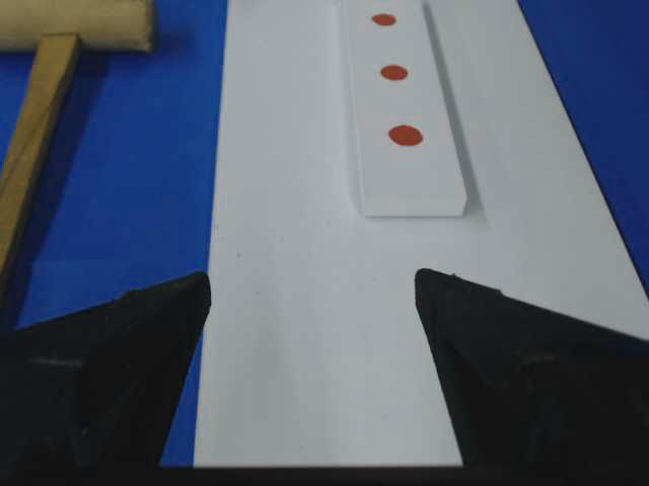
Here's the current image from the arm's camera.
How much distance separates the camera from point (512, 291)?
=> approximately 33.2cm
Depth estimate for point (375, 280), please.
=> approximately 33.8cm
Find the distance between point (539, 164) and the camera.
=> approximately 38.8cm
